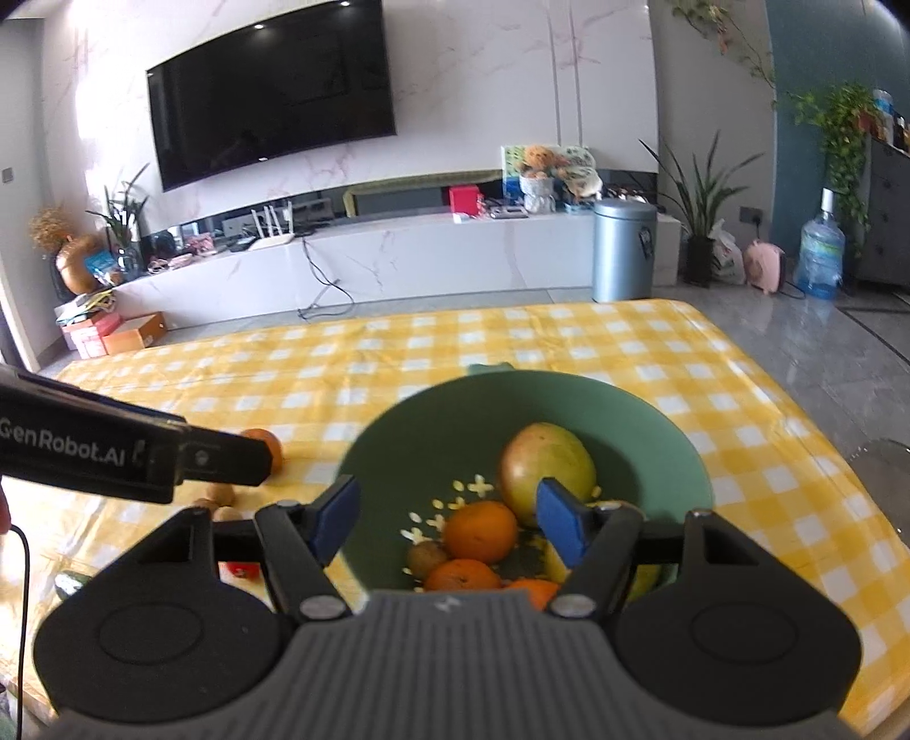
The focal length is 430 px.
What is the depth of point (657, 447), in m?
0.237
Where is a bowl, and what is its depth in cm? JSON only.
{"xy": [450, 432], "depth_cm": 29.2}
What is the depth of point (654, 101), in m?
1.507
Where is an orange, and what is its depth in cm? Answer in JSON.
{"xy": [482, 530], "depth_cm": 23.4}
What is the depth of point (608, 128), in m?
1.606
